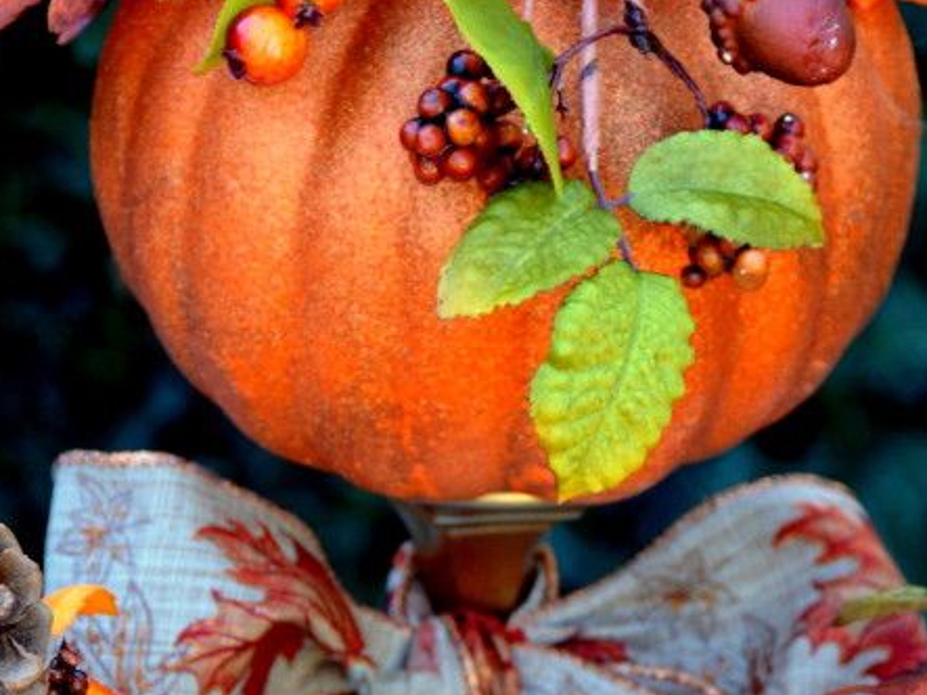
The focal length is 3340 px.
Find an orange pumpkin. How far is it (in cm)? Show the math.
Position in the image: (369, 245)
Edges: (105, 227), (902, 220)
Apparent size = √((902 − 105)² + (227 − 220)²) = 797 px
True size ≈ 12.8 cm
Depth = focal length × true size ÷ apparent size = 3340 × 12.8 ÷ 797 = 53.6 cm
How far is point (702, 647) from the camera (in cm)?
62.5
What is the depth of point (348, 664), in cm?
60.0
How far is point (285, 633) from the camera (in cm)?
59.1
